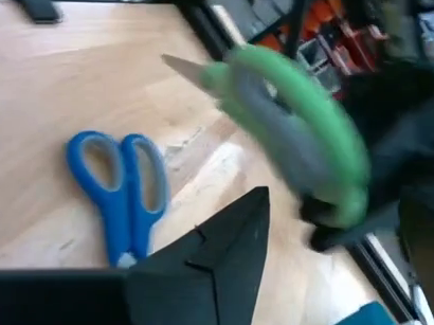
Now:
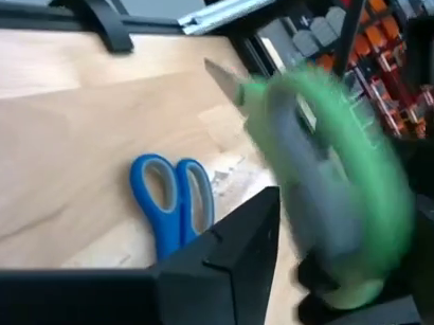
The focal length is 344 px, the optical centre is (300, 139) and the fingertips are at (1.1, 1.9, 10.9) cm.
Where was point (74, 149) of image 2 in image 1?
out of view
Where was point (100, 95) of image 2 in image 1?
[22, 70]
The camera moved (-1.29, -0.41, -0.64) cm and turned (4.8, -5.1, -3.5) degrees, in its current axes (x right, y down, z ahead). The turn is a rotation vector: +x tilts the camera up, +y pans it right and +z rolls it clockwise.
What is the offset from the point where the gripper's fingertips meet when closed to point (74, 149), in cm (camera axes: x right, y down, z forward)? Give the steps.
In image 1: out of view, so can't triangulate
Estimated depth ≈ 21.1 cm
Right of the camera = (x - centre x) * depth / focal length = (74 - 300) * 21.1 / 344 = -13.9 cm
Down from the camera = (y - centre y) * depth / focal length = (149 - 139) * 21.1 / 344 = 0.6 cm
From the fingertips = (right, down, depth) - fingertips = (-13.9, 0.6, 21.1) - (1.1, 1.9, 10.9) = (-15.0, -1.3, 10.2) cm
Would closing now pinch that exact spot? no
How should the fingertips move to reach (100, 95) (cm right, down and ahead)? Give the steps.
In image 1: (22, 70)
Lens distortion: small
With the camera's turn undone = (22, 70) rotated by (-4.8, 5.1, 3.5) degrees = (76, 88)
Parallax in x = 76 - 100 = -24 px
Pixels from centre = 76 - 300 = -224 px
Depth = (focal length * move right - pixels from centre * move ahead) / parallax = (344 * (-1.29) - (-224) * (-0.64)) / (-24) = (-443.76 - 143.36) / (-24) = -587.12 / (-24) = 24.5 cm
Right of the camera ≈ -14.4 cm
Down from the camera ≈ -3.2 cm
From the fingertips = (right, down, depth) - fingertips = (-14.4, -3.2, 24.5) - (1.1, 1.9, 10.9) = (-15.5, -5.1, 13.6) cm
Would closing now pinch that exact spot? no
